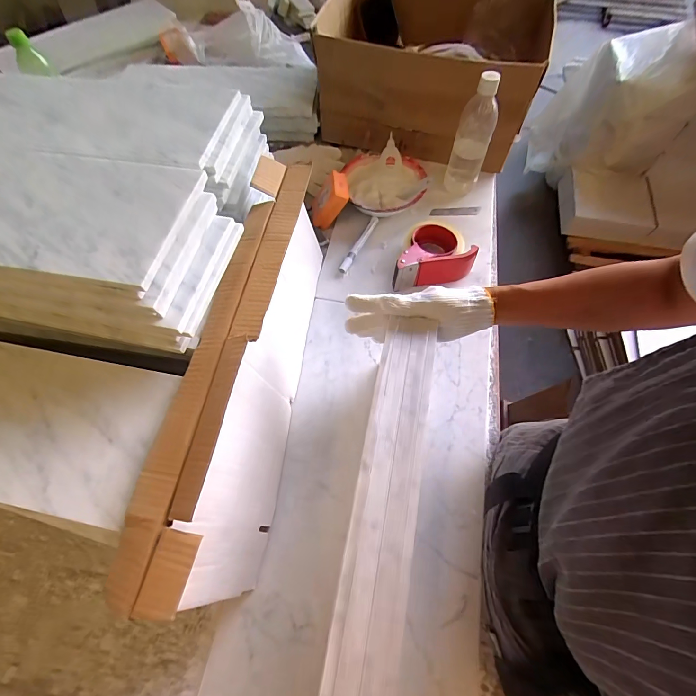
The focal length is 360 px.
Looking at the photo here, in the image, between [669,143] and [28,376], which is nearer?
[28,376]

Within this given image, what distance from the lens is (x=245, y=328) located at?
396 mm

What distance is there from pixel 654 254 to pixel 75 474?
1.82m

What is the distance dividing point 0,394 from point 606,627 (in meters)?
0.56

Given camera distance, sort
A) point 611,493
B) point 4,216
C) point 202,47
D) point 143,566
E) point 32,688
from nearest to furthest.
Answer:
point 611,493
point 143,566
point 4,216
point 32,688
point 202,47

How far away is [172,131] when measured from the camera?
1.594 feet

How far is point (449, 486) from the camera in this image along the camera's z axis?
488 mm

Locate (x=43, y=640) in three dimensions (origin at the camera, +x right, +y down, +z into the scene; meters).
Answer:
(-0.369, 0.354, 0.432)

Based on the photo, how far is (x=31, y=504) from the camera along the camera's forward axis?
334 millimetres

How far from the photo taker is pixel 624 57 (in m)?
1.22

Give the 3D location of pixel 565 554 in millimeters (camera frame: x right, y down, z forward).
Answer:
(140, 133, 230)

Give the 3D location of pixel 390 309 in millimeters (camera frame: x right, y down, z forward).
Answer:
(52, -47, 433)

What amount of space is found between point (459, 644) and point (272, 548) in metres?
0.25

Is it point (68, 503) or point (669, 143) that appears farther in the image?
point (669, 143)

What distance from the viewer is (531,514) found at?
0.33 m

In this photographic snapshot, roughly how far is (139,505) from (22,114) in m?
0.56

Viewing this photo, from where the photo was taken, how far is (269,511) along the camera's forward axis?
0.47m

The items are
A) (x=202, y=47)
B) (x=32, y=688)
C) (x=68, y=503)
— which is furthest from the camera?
(x=202, y=47)

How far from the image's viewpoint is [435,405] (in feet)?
1.79

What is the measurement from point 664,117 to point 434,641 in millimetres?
1672

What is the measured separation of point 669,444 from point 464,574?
35.2cm

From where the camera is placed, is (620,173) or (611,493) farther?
(620,173)

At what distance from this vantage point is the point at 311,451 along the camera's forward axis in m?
0.52
